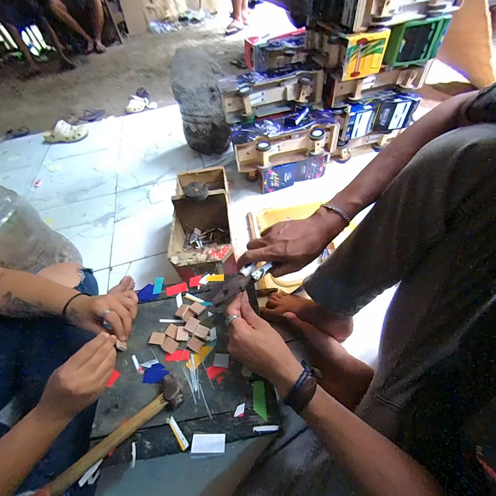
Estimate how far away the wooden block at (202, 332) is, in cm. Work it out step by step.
Edge pixels: (195, 329), (207, 335)
Actual size ≈ 2.4 cm
Apparent size = √((207 − 195)² + (335 − 329)²) = 13 px
Focal length ≈ 230 px
Depth = focal length × actual size ÷ apparent size = 230 × 2.4 ÷ 13 = 42.5 cm
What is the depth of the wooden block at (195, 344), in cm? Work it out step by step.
Edge pixels: (188, 340), (201, 348)
Actual size ≈ 2.7 cm
Apparent size = √((201 − 188)² + (348 − 340)²) = 15 px
Depth = focal length × actual size ÷ apparent size = 230 × 2.7 ÷ 15 = 41.4 cm
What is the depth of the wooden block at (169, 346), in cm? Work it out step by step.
Edge pixels: (163, 341), (176, 350)
Actual size ≈ 2.7 cm
Apparent size = √((176 − 163)² + (350 − 341)²) = 16 px
Depth = focal length × actual size ÷ apparent size = 230 × 2.7 ÷ 16 = 38.8 cm
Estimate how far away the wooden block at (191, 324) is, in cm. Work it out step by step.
Edge pixels: (195, 318), (187, 331)
Actual size ≈ 2.8 cm
Apparent size = √((195 − 187)² + (331 − 318)²) = 15 px
Depth = focal length × actual size ÷ apparent size = 230 × 2.8 ÷ 15 = 42.9 cm
